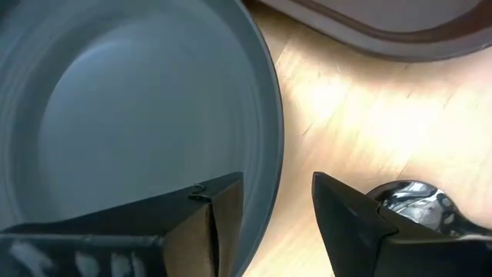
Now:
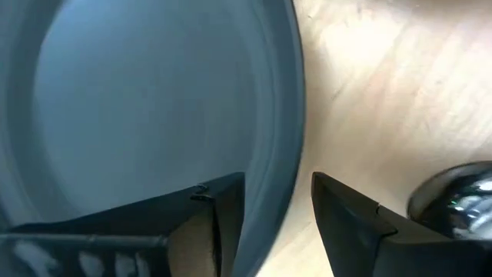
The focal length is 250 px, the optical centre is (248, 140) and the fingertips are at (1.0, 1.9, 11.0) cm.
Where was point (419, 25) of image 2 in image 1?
[357, 87]
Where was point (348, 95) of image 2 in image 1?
[313, 133]
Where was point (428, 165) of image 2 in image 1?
[369, 183]
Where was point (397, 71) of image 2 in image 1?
[346, 118]
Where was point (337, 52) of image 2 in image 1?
[305, 103]
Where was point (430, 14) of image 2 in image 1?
[364, 81]
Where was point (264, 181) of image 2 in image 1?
[252, 193]
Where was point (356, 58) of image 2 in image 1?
[318, 108]
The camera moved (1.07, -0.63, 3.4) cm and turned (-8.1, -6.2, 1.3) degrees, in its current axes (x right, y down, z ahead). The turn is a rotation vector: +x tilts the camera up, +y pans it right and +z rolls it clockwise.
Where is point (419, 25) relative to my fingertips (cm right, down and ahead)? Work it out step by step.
In image 1: (357, 87)
Lens distortion: small
With the camera's turn undone = (357, 87) rotated by (8.1, 6.2, -1.3) degrees = (395, 41)
Parallax in x = 395 - 419 = -24 px
Pixels from centre = 395 - 248 = 147 px
Depth = (focal length * move right - pixels from centre * move ahead) / parallax = (250 * 1.07 - 147 * 3.4) / (-24) = (267.5 - 499.8) / (-24) = -232.3 / (-24) = 9.7 cm
Right of the camera ~ 6.7 cm
Down from the camera ~ -4.6 cm
From the fingertips = (right, down, depth) - fingertips = (6.7, -4.6, 9.7) - (1.0, 1.9, 11.0) = (5.7, -6.5, -1.3) cm
Is that point where the fingertips would close? no
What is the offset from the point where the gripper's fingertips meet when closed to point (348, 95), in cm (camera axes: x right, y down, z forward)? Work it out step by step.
In image 1: (313, 133)
Lens distortion: small
With the camera's turn undone = (313, 133) rotated by (8.1, 6.2, -1.3) degrees = (343, 94)
Parallax in x = 343 - 348 = -5 px, too small to triangulate
Depth by eye ~ 11.0 cm
Right of the camera = (x - centre x) * depth / focal length = (348 - 248) * 11.0 / 250 = 4.4 cm
Down from the camera = (y - centre y) * depth / focal length = (95 - 140) * 11.0 / 250 = -2.0 cm
From the fingertips = (right, down, depth) - fingertips = (4.4, -2.0, 11.0) - (1.0, 1.9, 11.0) = (3.4, -3.9, 0.0) cm
Is that point where the fingertips would close? no
